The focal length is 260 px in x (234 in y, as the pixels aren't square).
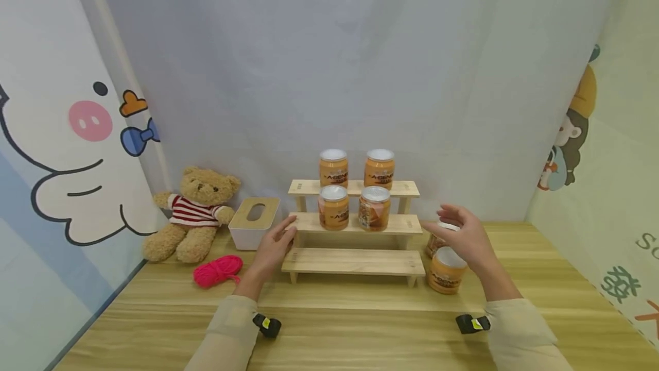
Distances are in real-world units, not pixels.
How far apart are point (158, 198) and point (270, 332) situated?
0.49 m

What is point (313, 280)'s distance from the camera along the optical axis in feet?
1.88

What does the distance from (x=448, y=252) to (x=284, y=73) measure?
1.819 feet

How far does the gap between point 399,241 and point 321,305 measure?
0.880 ft

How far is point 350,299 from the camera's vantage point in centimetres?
53.2

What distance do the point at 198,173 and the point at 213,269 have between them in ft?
0.92

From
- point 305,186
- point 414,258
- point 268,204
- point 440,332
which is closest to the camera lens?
point 440,332

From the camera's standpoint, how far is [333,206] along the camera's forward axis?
534mm

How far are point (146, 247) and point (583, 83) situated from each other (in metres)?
1.05

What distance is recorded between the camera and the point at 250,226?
2.086 feet

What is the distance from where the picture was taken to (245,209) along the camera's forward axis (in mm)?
677

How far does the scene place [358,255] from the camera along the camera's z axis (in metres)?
0.57

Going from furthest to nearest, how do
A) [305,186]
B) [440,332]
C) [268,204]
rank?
1. [268,204]
2. [305,186]
3. [440,332]

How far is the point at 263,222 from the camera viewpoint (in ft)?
2.13

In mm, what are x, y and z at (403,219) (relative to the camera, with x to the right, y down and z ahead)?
(157, 83, 598)

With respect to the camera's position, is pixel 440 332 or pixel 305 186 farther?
pixel 305 186

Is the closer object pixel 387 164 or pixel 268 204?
pixel 387 164

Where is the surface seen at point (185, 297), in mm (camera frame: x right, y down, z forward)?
(-304, 252, 537)

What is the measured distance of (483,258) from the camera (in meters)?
0.41

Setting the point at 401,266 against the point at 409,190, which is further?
the point at 409,190

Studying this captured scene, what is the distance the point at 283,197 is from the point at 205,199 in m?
0.20

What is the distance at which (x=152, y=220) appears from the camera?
669mm

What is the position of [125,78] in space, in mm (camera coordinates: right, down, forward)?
(-470, -270, 593)
